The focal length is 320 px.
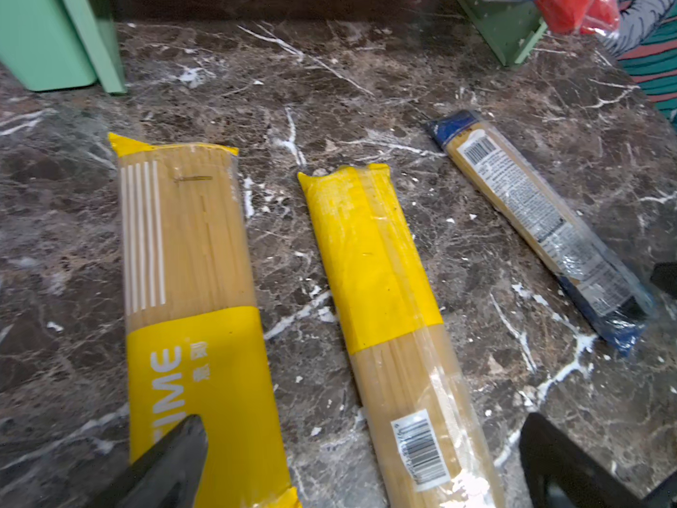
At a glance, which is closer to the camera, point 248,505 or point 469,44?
point 248,505

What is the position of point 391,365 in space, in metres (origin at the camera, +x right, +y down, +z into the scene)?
(0.037, 0.072, 0.222)

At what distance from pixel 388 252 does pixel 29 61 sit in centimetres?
30.8

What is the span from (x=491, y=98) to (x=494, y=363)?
0.33 meters

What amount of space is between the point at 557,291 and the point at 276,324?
277 mm

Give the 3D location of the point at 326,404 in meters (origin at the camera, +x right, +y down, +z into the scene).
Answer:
(-0.008, 0.100, 0.233)

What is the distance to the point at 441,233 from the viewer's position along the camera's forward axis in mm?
314

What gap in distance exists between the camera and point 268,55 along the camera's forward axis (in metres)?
0.36

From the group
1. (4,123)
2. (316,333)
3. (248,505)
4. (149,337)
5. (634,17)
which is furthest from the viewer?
(634,17)

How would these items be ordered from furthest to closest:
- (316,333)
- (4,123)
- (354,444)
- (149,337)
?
(4,123) → (316,333) → (354,444) → (149,337)

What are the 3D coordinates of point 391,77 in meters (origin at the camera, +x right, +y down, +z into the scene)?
(0.068, -0.206, 0.394)

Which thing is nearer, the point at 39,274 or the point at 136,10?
the point at 39,274

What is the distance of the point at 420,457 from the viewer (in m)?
0.20

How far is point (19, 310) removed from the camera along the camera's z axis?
0.731ft

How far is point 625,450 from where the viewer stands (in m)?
0.26

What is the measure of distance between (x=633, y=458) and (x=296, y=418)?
0.930 feet

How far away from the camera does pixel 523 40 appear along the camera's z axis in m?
0.42

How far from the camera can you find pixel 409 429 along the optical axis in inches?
8.11

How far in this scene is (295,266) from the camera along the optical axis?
27.0 cm

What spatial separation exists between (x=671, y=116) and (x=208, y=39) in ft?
2.55

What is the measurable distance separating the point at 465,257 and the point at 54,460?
323 millimetres

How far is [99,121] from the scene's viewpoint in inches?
11.39

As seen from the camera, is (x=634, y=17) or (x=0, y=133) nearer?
(x=0, y=133)
